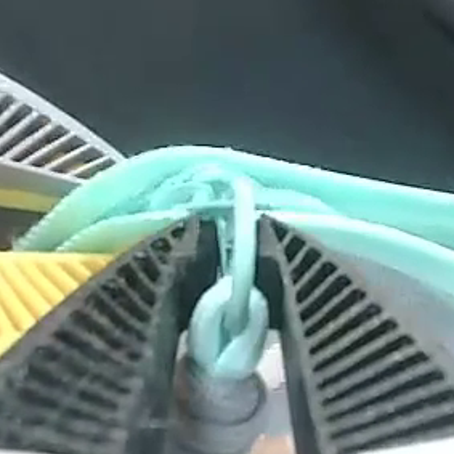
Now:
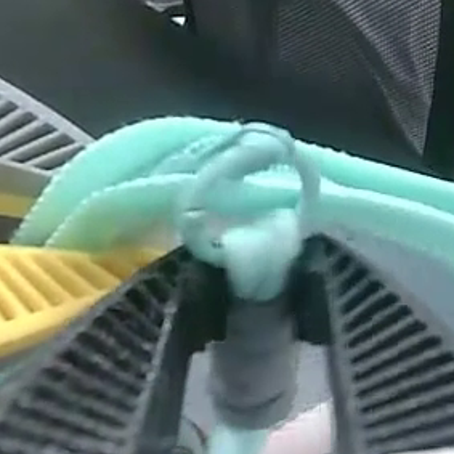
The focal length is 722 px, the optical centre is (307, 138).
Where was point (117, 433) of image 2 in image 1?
on the gripper
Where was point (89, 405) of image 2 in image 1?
on the gripper
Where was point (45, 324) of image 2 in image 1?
hidden
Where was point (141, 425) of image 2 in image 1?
on the gripper
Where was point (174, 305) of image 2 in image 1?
on the gripper
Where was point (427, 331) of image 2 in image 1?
on the gripper
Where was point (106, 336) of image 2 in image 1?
on the gripper
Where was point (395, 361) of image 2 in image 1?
on the gripper
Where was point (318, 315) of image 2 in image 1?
on the gripper
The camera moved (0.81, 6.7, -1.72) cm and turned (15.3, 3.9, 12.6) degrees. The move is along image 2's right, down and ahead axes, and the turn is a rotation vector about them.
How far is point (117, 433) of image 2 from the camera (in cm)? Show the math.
Match in image 1: it moves with the camera, so can't triangulate
Estimated depth ≈ 8.5 cm
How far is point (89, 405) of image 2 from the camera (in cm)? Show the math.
Match in image 1: it moves with the camera, so can't triangulate
Estimated depth ≈ 8.8 cm
